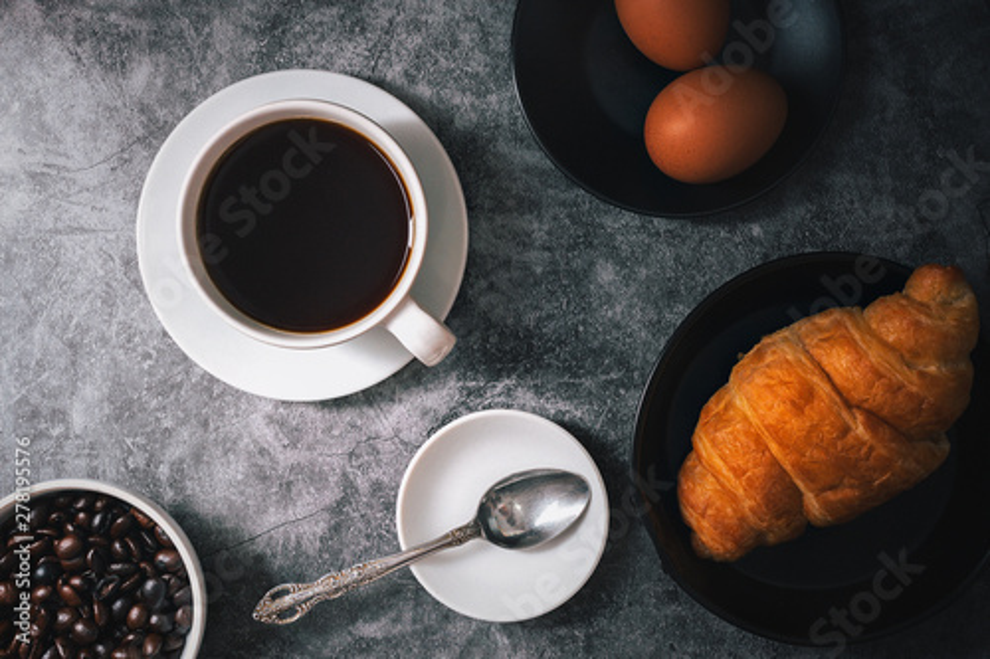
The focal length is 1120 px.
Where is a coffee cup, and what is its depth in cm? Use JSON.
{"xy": [309, 230], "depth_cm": 43.0}
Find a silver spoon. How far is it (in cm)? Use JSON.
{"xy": [495, 521], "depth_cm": 46.2}
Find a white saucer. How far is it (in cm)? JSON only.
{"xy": [224, 337], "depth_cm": 44.9}
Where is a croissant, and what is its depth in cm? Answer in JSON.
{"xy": [832, 416], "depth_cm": 41.9}
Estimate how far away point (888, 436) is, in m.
0.42
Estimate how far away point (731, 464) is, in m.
0.43
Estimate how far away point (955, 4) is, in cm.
48.1
